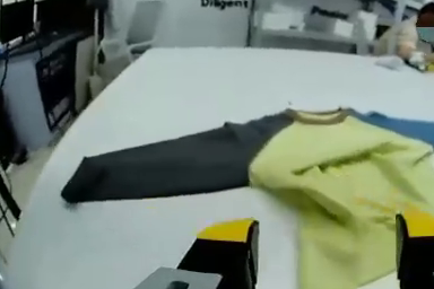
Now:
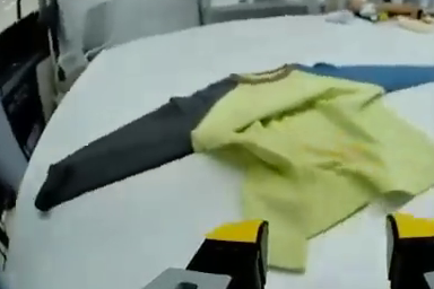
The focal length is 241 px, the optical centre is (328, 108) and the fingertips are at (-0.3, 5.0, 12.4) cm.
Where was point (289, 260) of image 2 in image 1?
out of view
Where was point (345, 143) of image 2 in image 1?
[397, 200]
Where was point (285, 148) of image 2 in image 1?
[343, 197]
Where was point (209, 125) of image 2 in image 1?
[267, 161]
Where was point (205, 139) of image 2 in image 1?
[262, 175]
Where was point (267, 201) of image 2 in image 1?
[325, 249]
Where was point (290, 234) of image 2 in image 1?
[342, 281]
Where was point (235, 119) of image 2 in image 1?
[293, 159]
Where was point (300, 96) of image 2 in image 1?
[356, 146]
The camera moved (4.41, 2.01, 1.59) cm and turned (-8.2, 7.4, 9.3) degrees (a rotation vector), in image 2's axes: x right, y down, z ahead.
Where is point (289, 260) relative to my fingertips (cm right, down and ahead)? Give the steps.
Match in image 1: out of view, so can't triangulate
Depth by eye ~ 16.1 cm
Right of the camera ~ -3.0 cm
Down from the camera ~ 12.0 cm
From the fingertips = (right, down, depth) - fingertips = (-3.0, 12.0, 16.1) - (-0.3, 5.0, 12.4) = (-2.7, 7.0, 3.7) cm
Between the fingers? no
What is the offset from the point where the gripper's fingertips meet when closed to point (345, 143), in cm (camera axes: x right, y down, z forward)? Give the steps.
Match in image 1: (397, 200)
Lens distortion: too large to triangulate
Depth by eye ~ 29.3 cm
Right of the camera = (x - centre x) * depth / focal length = (345 - 328) * 29.3 / 241 = 2.1 cm
Down from the camera = (y - centre y) * depth / focal length = (143 - 108) * 29.3 / 241 = 4.3 cm
From the fingertips = (right, down, depth) - fingertips = (2.1, 4.3, 29.3) - (-0.3, 5.0, 12.4) = (2.4, -0.7, 16.9) cm
Between the fingers? no
